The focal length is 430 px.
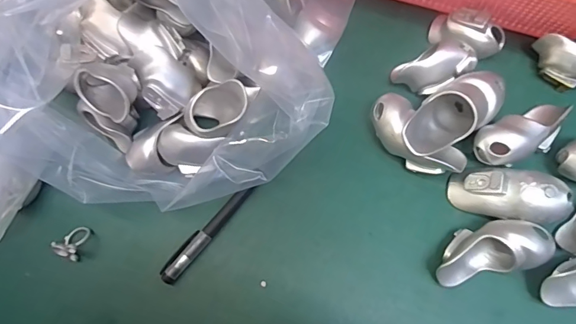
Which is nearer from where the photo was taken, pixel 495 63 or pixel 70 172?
pixel 70 172

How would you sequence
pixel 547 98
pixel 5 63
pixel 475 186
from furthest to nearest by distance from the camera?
pixel 547 98 → pixel 475 186 → pixel 5 63

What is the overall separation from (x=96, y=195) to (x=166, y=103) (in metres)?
0.081

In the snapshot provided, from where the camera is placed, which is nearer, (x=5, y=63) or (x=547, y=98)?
(x=5, y=63)

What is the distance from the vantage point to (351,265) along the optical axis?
31.3 cm

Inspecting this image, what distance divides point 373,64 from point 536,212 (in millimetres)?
172

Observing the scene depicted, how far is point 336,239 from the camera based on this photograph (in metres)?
0.319

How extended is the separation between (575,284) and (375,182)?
159 millimetres

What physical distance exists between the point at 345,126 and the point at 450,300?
153 millimetres

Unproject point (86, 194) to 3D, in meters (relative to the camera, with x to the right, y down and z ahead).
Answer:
(-0.137, 0.023, 0.299)

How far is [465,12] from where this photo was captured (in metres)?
0.341

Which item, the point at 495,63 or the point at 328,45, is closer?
the point at 328,45

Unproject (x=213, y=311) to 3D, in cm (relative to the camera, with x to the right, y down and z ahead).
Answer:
(-5.3, 10.9, 30.7)

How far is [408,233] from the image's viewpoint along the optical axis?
0.317m

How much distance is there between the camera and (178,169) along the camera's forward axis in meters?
0.333

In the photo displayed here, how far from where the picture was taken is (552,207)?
0.943 ft

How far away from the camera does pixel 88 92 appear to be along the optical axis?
325 mm

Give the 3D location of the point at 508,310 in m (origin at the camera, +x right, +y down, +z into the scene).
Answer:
(0.157, 0.106, 0.291)

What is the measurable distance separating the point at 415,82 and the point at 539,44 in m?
0.106

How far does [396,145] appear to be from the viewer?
0.308 m

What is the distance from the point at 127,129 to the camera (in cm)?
33.4

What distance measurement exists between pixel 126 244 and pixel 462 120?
0.907 feet

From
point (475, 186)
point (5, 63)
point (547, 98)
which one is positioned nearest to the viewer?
point (5, 63)
